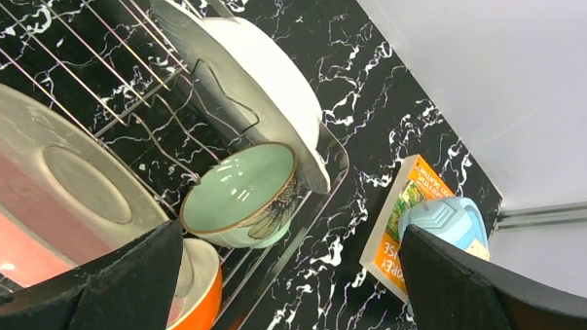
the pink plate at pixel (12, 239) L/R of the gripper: left
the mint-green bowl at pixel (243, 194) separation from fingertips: 0.208 meters
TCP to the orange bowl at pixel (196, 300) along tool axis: 0.027 meters
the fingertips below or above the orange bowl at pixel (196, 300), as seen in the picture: above
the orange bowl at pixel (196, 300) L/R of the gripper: left
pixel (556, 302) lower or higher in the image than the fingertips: lower
